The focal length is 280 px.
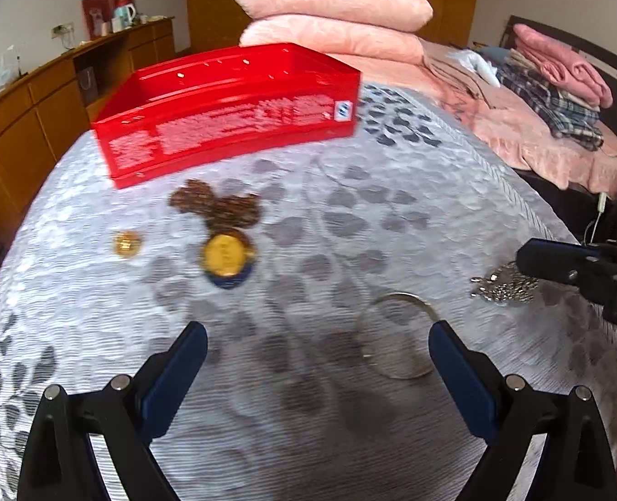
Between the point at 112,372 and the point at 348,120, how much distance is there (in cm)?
27.5

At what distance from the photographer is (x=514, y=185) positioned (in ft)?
0.76

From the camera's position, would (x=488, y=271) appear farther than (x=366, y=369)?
Yes

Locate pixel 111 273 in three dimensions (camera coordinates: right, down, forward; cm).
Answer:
(-13.1, 1.5, 15.3)

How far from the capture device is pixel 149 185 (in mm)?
211

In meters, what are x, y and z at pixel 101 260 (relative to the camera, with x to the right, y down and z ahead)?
(-0.146, 0.007, 0.158)

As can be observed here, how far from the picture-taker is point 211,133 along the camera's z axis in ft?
0.69

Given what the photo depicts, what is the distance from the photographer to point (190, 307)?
0.465 ft

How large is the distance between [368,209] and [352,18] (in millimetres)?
861

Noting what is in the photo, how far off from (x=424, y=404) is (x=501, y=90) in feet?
3.71

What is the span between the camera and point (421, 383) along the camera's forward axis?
11.8 centimetres

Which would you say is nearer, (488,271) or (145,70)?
(488,271)

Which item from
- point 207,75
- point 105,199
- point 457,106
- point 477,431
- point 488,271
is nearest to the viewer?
point 477,431

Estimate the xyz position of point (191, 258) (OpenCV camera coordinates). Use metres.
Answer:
(-0.072, 0.005, 0.164)

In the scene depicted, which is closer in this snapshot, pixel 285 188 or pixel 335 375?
pixel 335 375

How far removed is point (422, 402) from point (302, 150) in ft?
0.72

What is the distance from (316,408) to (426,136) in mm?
292

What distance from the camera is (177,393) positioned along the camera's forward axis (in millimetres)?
79

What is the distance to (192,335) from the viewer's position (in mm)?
97

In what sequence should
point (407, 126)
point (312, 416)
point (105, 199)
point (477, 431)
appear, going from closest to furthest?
point (477, 431), point (312, 416), point (105, 199), point (407, 126)

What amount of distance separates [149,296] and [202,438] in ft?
0.28

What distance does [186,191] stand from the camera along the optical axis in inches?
7.47

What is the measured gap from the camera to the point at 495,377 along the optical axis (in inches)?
2.61
